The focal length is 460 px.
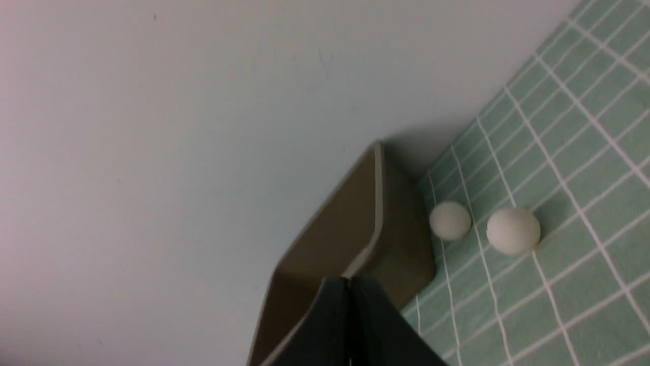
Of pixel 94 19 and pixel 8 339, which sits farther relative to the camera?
pixel 8 339

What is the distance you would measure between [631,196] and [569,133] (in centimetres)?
11.1

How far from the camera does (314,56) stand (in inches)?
22.13

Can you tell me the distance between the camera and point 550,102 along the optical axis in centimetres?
46.3

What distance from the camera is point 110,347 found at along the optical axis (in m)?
0.973

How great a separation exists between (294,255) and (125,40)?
0.383 metres

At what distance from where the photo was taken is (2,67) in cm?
58.4

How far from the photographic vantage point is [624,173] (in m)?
0.334

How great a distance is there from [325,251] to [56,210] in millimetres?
434

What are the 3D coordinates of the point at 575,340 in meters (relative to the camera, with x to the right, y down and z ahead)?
(0.157, 0.097, 0.302)

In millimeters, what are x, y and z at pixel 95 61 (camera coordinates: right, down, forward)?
(-299, -162, 578)

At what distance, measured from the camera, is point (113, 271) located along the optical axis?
82.2 cm

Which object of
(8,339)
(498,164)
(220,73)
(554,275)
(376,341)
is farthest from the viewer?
(8,339)

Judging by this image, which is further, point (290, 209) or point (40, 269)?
point (40, 269)

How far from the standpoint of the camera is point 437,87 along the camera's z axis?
0.580 metres

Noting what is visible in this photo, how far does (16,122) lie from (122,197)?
0.564 ft

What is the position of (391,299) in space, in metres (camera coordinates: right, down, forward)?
(0.064, 0.120, 0.512)

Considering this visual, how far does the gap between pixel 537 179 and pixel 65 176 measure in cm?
64.8

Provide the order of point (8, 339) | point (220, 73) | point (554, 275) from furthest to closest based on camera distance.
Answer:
point (8, 339) > point (220, 73) > point (554, 275)

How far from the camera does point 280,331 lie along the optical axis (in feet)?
2.072

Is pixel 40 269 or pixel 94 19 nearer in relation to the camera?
pixel 94 19

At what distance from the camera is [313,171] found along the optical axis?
67.0cm

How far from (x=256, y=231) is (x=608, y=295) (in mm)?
546
